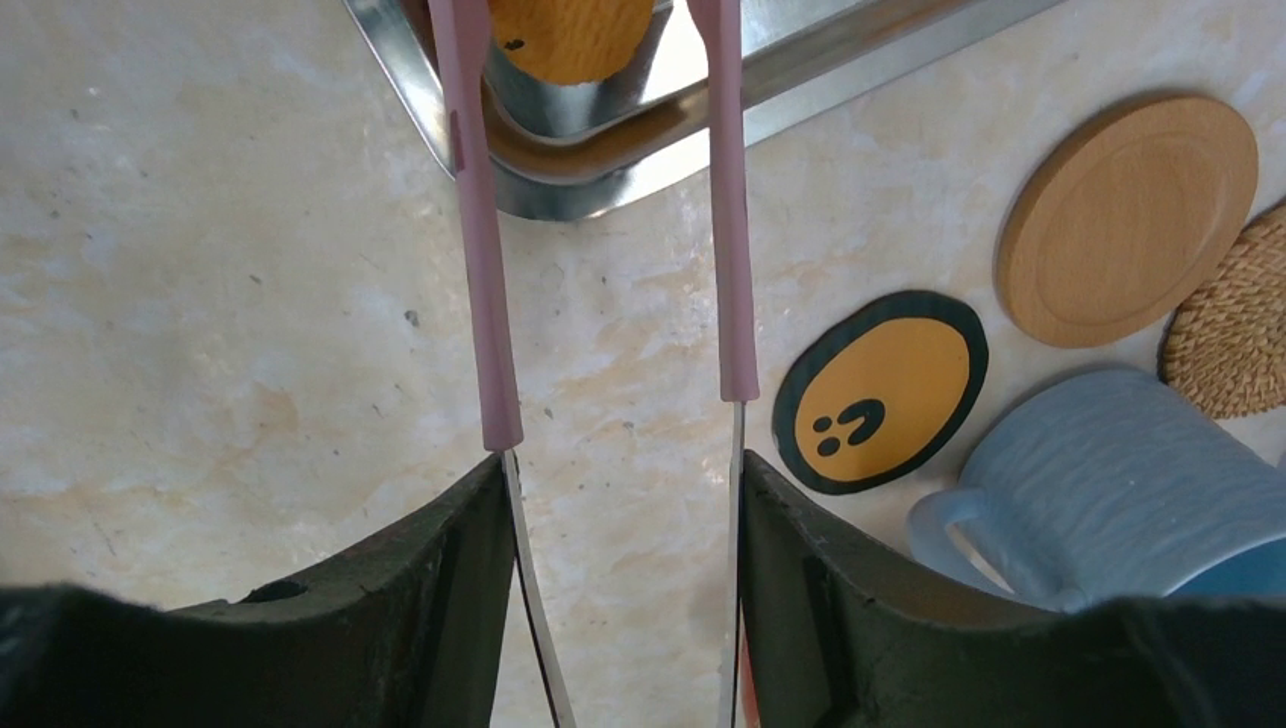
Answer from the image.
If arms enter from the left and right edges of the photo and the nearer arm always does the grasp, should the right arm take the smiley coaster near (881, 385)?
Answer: yes
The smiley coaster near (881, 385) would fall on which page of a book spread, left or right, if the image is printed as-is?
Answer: right
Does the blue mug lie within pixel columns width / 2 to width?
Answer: yes
